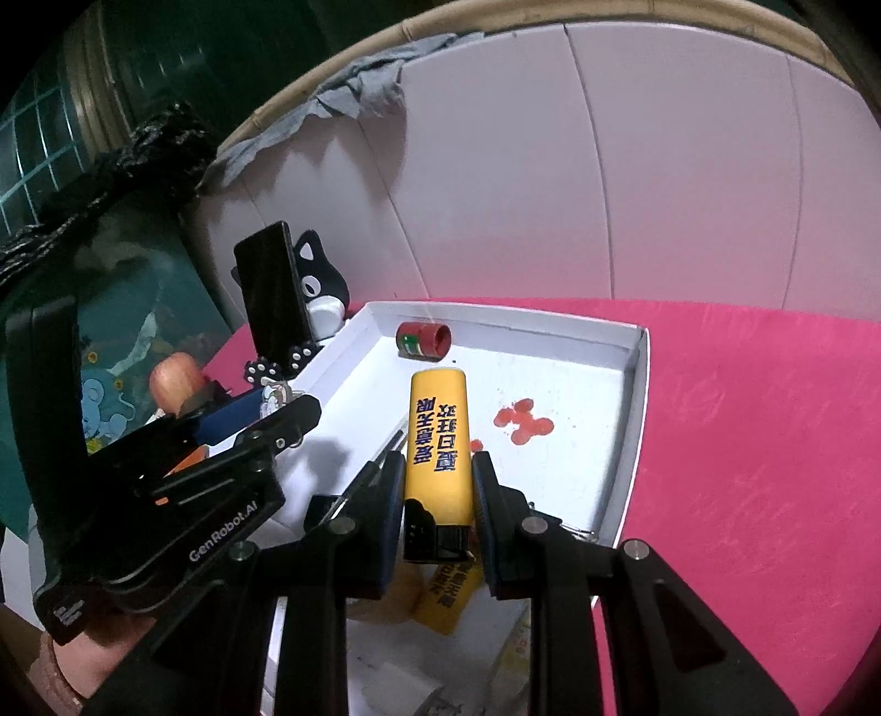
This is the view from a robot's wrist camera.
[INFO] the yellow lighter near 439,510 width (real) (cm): 2.2
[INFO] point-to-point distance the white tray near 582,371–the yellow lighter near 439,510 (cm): 17.7
